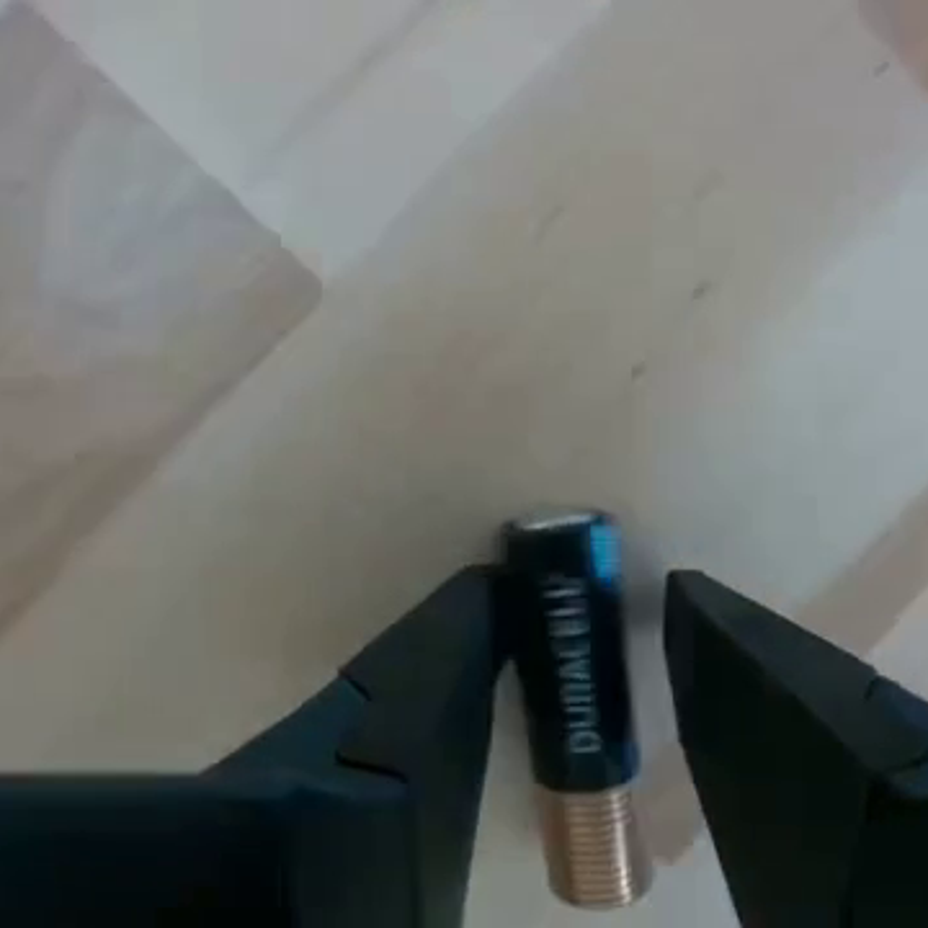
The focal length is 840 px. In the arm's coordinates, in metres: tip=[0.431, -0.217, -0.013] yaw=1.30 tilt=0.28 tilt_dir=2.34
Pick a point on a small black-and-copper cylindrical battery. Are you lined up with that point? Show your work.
Small black-and-copper cylindrical battery: pixel (578, 702)
Spot straight below the gripper: (572, 618)
Gap right in the image ≈ -0.005 m
Gap up in the image ≈ -0.002 m
Image right, in the arm's axes = (cos(yaw), sin(yaw)) = (cos(1.30), sin(1.30)) = (0.267, 0.964)
Image up, in the arm's axes = (-sin(yaw), cos(yaw)) = (-0.964, 0.267)
Move = gap right · image right + gap up · image up = -0.005 · (0.267, 0.964) + (-0.002) · (-0.964, 0.267) = (0.001, -0.005) m
Target = tip + move = (0.431, -0.217) + (0.001, -0.005) = (0.432, -0.222) m
Distance to move = √(0.001² + (-0.005)²) = 0.005 m
Lined up (within 0.02 m)? 0.005 < 0.02, so yes
